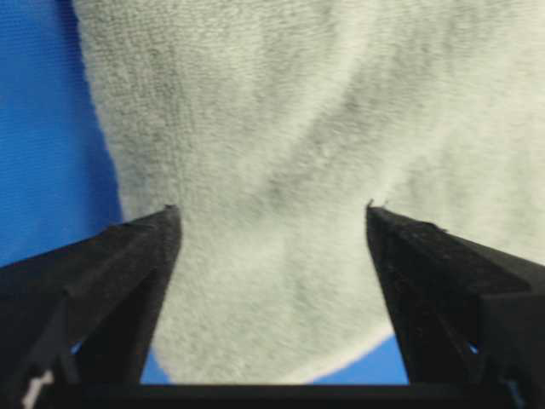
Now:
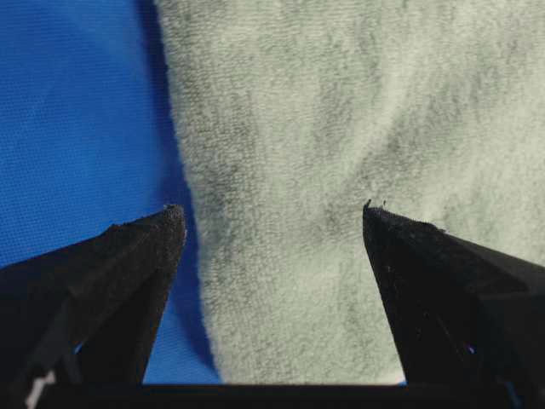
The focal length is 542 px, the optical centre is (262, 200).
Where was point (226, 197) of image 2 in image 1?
[147, 170]
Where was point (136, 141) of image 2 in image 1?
[45, 105]
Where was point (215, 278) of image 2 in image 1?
hidden
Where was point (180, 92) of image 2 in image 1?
[91, 49]
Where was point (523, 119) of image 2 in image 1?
[505, 70]
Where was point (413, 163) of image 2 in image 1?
[373, 124]
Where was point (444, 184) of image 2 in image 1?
[409, 146]
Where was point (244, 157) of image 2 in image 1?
[167, 124]
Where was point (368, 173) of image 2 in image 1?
[320, 137]
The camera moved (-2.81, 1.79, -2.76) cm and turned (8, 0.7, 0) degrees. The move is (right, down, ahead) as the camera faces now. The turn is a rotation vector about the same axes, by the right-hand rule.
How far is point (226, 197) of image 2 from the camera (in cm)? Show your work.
Match in image 1: (147, 170)
Lens distortion: small
With the camera's turn undone = (147, 170) rotated by (-8, -0.7, 0) degrees = (140, 246)
Parallax in x = 140 - 226 = -86 px
Pixels from centre = 140 - 262 = -122 px
Depth = (focal length * move right - pixels from centre * move ahead) / parallax = (542 * (-2.81) - (-122) * (-2.76)) / (-86) = (-1523.02 - 336.72) / (-86) = -1859.74 / (-86) = 21.6 cm
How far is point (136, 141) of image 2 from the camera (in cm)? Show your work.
Match in image 1: (45, 105)
Lens distortion: small
With the camera's turn undone = (45, 105) rotated by (-8, -0.7, 0) degrees = (40, 181)
Parallax in x = 40 - 136 = -96 px
Pixels from centre = 40 - 262 = -222 px
Depth = (focal length * move right - pixels from centre * move ahead) / parallax = (542 * (-2.81) - (-222) * (-2.76)) / (-96) = (-1523.02 - 612.72) / (-96) = -2135.74 / (-96) = 22.2 cm
